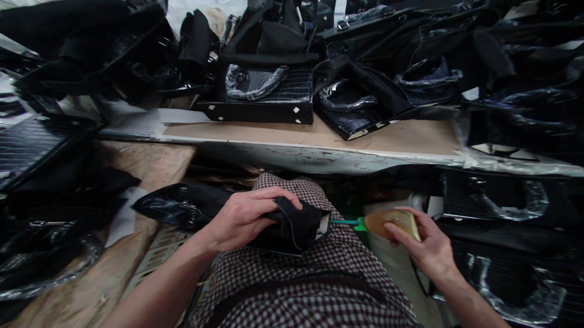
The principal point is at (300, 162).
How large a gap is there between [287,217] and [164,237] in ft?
1.34

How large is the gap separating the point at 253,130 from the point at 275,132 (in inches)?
2.32

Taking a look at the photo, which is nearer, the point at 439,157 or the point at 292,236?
the point at 292,236

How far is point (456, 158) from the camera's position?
11.96 inches

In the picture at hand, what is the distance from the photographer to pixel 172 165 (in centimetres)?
35.1

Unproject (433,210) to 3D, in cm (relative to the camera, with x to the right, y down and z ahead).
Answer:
(35.0, 16.8, 37.5)

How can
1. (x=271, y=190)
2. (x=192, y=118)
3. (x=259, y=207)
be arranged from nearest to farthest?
(x=259, y=207)
(x=271, y=190)
(x=192, y=118)

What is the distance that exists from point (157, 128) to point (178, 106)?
0.10 meters

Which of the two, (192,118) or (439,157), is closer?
(439,157)

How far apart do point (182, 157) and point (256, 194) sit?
0.31 m

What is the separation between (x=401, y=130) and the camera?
336 mm

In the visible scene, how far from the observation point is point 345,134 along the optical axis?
305 mm

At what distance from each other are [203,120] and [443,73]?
619 millimetres

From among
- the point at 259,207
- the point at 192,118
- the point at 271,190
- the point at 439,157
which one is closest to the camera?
the point at 259,207

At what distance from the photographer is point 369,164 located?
37.9 cm

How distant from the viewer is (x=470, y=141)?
0.30 meters

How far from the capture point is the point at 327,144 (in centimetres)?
33.1

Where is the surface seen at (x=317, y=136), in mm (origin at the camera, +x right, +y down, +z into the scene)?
(39, -82, 342)

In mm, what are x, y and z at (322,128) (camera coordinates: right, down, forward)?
(54, -111, 353)

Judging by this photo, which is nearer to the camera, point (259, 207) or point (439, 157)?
point (259, 207)

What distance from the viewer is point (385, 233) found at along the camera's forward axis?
244 millimetres

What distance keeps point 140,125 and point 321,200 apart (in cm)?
56.8

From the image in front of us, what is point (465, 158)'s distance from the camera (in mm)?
303
